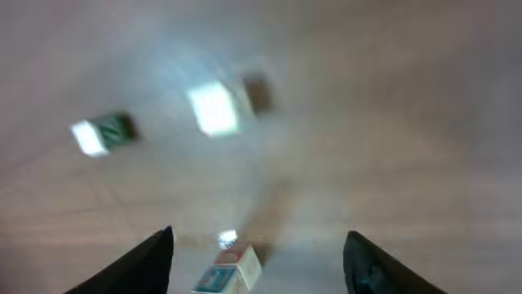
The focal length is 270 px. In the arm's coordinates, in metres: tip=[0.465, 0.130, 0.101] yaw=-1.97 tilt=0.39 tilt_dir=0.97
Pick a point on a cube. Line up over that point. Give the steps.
Cube: pixel (238, 256)
Going straight down, the gripper lands at: (317, 145)
Offset right in the picture ≈ -0.060 m
Offset up in the picture ≈ -0.110 m
Picture right, in the arm's axes = (cos(yaw), sin(yaw)) = (cos(-1.97), sin(-1.97)) = (-0.389, -0.921)
Picture up, in the arm's axes = (-sin(yaw), cos(yaw)) = (0.921, -0.389)
Move = offset right · picture right + offset up · picture up = -0.060 · (-0.389, -0.921) + (-0.110) · (0.921, -0.389) = (-0.078, 0.098) m
Target = tip + move = (0.465, 0.130) + (-0.078, 0.098) = (0.387, 0.228) m
Length of the move = √((-0.078)² + 0.098²) = 0.125 m
Lined up to begin with (within 0.02 m)? 0.125 ≥ 0.02, so no
